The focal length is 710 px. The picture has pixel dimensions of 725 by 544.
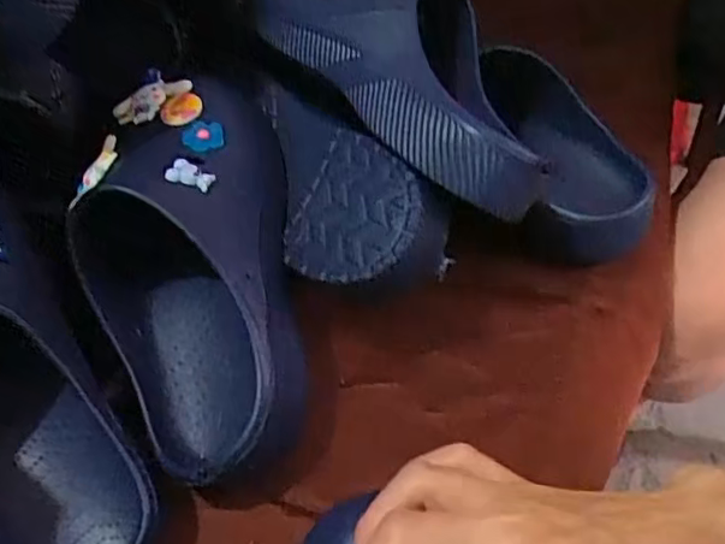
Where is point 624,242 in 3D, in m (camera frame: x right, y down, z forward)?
(0.182, -0.020, 0.496)

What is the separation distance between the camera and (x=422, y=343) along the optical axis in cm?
46.4

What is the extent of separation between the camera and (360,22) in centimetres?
43.3

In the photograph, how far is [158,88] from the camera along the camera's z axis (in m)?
0.481

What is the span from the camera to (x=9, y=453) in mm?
381

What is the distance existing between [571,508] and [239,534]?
204 millimetres

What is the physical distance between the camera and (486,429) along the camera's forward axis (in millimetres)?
434

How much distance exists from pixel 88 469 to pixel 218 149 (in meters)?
0.199

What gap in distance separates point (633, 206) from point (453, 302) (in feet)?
0.448

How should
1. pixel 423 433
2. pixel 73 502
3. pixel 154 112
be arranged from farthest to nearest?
1. pixel 154 112
2. pixel 423 433
3. pixel 73 502

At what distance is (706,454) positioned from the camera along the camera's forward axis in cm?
111.2

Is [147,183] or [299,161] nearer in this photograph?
[147,183]

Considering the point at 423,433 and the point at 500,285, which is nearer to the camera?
the point at 423,433

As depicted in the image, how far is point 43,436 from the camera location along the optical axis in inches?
15.38

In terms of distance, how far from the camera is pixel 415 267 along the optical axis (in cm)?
40.0

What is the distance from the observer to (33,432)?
389 millimetres

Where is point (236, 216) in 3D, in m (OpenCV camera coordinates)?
(-0.074, -0.033, 0.421)

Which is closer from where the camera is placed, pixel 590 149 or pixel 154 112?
pixel 154 112

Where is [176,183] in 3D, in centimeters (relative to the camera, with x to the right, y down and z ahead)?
(-10.6, -5.0, 40.7)

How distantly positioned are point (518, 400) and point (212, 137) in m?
0.249

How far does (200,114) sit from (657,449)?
37.26 inches

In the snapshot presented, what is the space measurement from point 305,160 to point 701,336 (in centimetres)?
37.6

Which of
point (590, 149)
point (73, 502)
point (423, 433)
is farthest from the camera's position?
point (590, 149)
